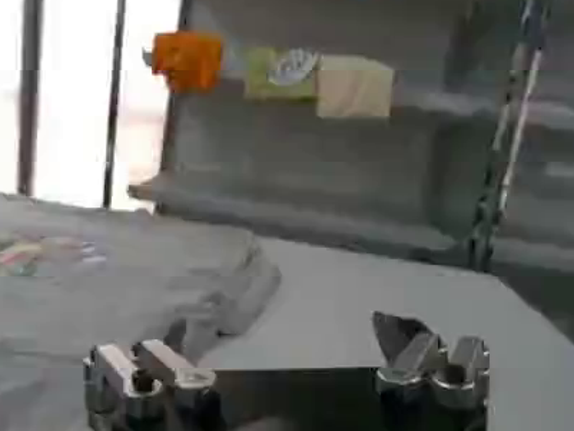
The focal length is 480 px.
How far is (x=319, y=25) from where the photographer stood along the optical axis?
100.9 centimetres

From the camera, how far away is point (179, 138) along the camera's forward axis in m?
1.028

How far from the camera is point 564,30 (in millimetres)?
1010

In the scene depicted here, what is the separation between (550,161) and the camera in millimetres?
1043

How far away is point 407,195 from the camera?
1024 millimetres

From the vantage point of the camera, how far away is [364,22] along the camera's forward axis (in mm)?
1006

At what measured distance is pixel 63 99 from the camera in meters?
1.140
